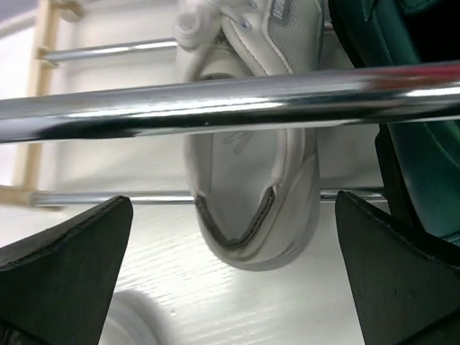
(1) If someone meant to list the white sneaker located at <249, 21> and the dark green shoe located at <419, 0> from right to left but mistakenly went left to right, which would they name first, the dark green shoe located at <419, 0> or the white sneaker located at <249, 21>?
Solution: the white sneaker
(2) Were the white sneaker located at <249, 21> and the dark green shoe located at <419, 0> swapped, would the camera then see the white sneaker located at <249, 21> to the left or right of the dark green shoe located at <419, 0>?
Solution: right
